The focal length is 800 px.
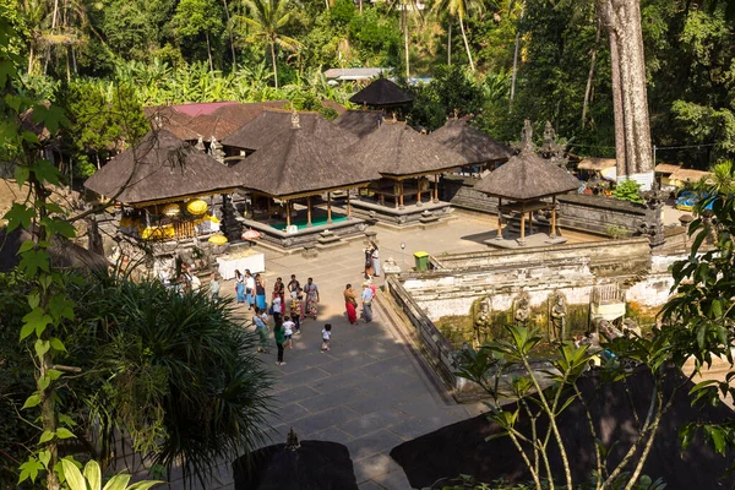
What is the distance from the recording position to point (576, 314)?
22062mm

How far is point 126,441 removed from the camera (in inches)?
513

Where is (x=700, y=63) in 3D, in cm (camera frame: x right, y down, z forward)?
(1446, -791, 3472)

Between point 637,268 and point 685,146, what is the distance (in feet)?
44.4

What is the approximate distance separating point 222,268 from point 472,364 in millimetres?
19210

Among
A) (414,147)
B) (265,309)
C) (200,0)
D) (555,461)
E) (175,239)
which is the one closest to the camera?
(555,461)

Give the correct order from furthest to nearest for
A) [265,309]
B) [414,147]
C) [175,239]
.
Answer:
[414,147] → [175,239] → [265,309]

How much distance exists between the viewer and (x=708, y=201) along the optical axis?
251 inches

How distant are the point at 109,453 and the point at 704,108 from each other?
31.5 meters

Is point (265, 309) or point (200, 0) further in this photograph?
point (200, 0)

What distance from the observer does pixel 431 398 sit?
52.5 feet

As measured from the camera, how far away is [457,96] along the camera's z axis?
148ft

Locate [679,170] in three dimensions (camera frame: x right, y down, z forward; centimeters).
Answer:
(1405, -334, 3600)

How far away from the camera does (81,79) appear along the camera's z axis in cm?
5697

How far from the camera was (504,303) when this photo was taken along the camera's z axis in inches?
845

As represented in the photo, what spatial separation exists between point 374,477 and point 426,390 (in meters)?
3.72

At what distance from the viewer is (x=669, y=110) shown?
122ft

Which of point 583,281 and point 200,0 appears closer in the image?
point 583,281

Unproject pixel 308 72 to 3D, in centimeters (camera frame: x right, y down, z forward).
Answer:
(-466, -1349, 6259)

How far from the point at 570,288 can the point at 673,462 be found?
13.8 metres

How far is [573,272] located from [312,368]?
29.6 feet

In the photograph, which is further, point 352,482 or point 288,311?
point 288,311

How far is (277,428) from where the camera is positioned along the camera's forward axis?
583 inches
